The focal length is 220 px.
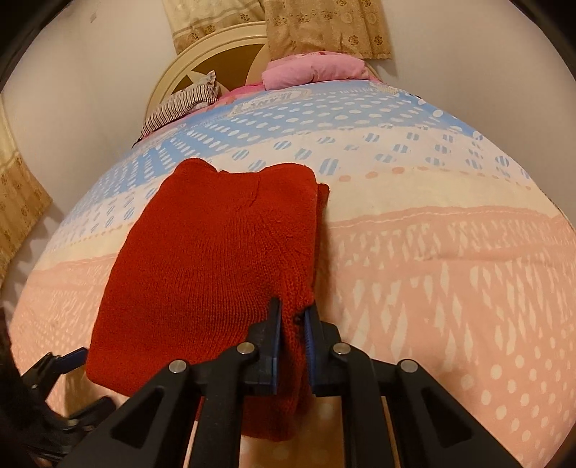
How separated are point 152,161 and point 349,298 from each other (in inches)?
27.03

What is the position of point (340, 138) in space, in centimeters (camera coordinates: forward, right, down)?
(31.7, 8.0, -17.4)

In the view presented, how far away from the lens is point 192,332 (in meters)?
0.121

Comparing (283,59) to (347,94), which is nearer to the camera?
(347,94)

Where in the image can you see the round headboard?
[215, 50]

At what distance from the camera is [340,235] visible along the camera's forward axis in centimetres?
18.9

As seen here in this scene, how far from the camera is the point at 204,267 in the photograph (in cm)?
14.3

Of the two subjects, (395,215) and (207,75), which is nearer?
(395,215)

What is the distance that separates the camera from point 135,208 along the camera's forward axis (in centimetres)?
33.9

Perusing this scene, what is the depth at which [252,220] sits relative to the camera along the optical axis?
158mm

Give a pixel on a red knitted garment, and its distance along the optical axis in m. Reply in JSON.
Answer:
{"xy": [215, 252], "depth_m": 0.150}

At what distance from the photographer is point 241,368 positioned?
0.067m

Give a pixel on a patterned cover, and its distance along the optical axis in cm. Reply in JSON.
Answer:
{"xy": [449, 259], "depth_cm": 14.2}

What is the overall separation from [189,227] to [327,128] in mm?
312

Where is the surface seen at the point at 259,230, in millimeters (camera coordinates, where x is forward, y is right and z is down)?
(150, -21, -11)

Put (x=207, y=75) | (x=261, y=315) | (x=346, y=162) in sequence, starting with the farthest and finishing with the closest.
1. (x=207, y=75)
2. (x=346, y=162)
3. (x=261, y=315)

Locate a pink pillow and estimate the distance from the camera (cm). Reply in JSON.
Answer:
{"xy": [313, 70], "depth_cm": 81.6}

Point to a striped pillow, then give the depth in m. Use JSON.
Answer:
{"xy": [179, 104], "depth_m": 1.110}

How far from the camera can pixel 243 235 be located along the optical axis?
15.2 centimetres

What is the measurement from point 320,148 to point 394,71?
5.220 feet

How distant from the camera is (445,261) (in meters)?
0.142

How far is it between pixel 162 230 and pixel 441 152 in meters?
0.368
